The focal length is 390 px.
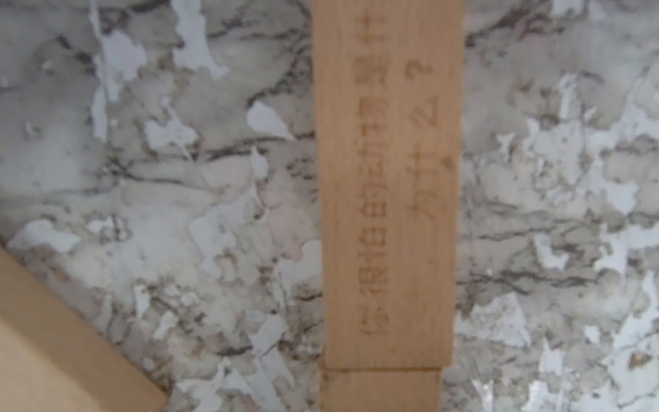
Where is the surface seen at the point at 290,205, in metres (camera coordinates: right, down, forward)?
(-0.008, 0.000, 0.084)

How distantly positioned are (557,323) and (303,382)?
2.36 inches

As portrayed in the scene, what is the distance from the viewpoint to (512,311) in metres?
0.083

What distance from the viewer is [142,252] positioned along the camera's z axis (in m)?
0.088

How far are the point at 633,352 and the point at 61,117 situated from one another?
0.132 m

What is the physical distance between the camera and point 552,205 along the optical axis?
8.0 centimetres

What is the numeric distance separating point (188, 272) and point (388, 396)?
4.9cm

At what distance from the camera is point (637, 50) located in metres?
0.076

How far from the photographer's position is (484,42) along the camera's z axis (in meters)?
0.078

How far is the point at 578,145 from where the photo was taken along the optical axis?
0.258ft

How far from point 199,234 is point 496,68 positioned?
6.8 cm

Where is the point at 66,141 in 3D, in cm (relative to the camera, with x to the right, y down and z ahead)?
(-5.2, -1.1, 8.6)

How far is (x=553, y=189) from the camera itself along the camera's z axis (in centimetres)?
8.0

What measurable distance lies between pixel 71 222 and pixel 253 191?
1.53 inches

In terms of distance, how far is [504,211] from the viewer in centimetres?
8.1

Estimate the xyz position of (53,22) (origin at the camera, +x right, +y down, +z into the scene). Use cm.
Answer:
(-5.1, -3.1, 8.4)

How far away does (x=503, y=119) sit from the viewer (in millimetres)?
79
